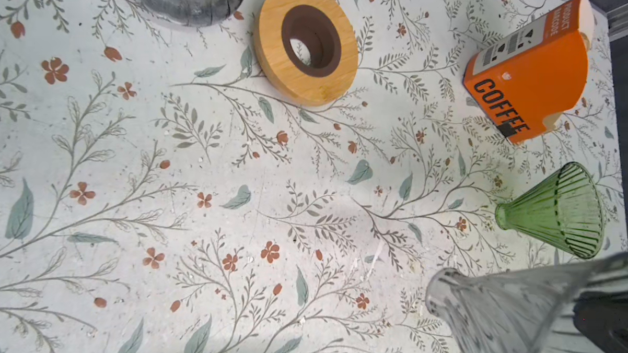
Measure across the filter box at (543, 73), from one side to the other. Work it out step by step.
Real size ~ 9.9 cm
Edge pixels: (517, 29), (565, 111)
Apparent size = sqrt((565 - 517)**2 + (111 - 29)**2) = 95 px
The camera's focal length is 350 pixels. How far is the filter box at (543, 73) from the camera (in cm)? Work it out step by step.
Distance = focal length * real size / apparent size = 350 * 9.9 / 95 = 36.5 cm
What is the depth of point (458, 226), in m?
0.400
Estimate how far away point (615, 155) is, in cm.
59.0
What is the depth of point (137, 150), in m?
0.255
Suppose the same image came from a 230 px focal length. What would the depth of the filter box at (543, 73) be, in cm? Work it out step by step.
Distance = focal length * real size / apparent size = 230 * 9.9 / 95 = 24.0 cm
